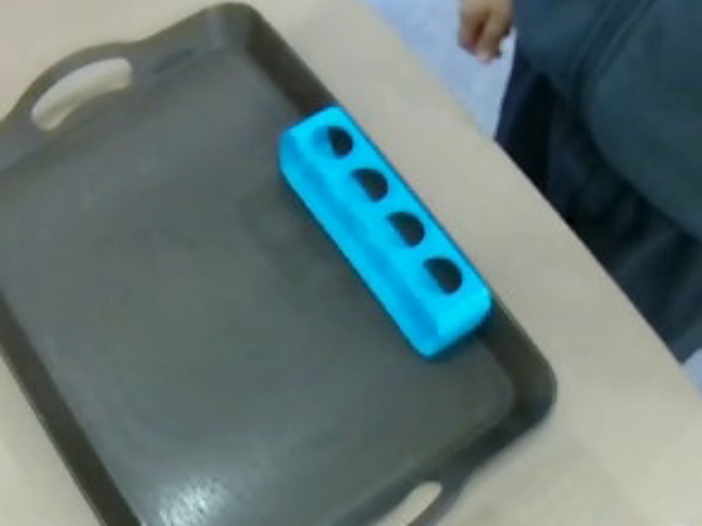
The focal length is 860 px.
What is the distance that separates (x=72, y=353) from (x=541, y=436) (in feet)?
1.02

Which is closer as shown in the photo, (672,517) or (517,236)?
(672,517)

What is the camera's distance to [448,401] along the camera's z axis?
1.798ft

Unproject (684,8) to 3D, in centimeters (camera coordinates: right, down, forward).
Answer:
(20.5, -16.1, 49.4)

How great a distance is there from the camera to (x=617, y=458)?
543mm

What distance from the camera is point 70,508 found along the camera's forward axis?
506 mm

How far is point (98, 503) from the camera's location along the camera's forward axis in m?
0.48

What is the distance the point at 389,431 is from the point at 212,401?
0.372 ft

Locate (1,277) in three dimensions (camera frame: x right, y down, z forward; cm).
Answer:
(-24.1, 0.6, 56.4)

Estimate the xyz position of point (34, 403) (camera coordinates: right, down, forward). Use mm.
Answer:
(-194, 83, 501)

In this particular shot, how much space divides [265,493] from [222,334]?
10.8 centimetres

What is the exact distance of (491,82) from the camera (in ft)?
5.86

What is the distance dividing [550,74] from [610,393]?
243 millimetres

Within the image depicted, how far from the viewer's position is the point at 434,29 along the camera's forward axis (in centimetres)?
183.2

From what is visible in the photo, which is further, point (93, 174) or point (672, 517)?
point (93, 174)

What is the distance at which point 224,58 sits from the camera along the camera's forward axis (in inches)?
25.61

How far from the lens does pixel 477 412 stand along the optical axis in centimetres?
54.6

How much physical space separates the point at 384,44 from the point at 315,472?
13.39 inches

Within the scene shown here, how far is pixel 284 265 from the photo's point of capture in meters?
0.58

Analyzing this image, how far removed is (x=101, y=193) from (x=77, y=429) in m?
0.17
